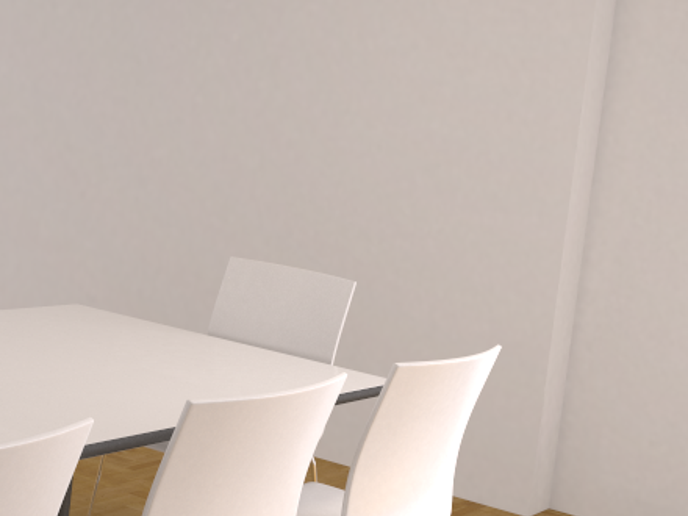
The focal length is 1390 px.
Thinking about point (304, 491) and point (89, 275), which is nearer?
point (304, 491)

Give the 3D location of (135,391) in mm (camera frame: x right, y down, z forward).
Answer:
(-487, 312, 3281)

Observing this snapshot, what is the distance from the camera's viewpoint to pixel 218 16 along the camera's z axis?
5942 mm

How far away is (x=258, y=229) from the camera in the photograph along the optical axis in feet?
19.2

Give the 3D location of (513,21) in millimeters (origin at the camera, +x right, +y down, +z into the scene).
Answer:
(638, -890, 5162)

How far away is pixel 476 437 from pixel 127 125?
2.16 meters

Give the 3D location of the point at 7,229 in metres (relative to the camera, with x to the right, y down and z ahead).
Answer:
(-1.60, -0.14, 6.68)

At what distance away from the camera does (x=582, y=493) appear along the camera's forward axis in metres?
5.26

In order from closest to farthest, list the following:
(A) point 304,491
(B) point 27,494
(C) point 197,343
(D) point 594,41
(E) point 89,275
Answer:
1. (B) point 27,494
2. (A) point 304,491
3. (C) point 197,343
4. (D) point 594,41
5. (E) point 89,275

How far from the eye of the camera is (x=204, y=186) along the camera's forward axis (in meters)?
6.01

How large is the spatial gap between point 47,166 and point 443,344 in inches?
88.1

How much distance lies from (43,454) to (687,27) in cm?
356

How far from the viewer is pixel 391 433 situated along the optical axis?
299cm

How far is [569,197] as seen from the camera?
5.06 m

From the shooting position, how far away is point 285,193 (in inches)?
227

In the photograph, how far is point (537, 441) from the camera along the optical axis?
5.16 metres

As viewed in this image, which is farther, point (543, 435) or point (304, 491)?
point (543, 435)

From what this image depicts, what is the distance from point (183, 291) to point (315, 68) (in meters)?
1.17

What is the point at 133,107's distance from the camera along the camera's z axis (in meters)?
6.22

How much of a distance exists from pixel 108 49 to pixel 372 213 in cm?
160

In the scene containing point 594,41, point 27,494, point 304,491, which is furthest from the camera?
point 594,41

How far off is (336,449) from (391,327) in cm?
57

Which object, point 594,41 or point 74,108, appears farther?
point 74,108
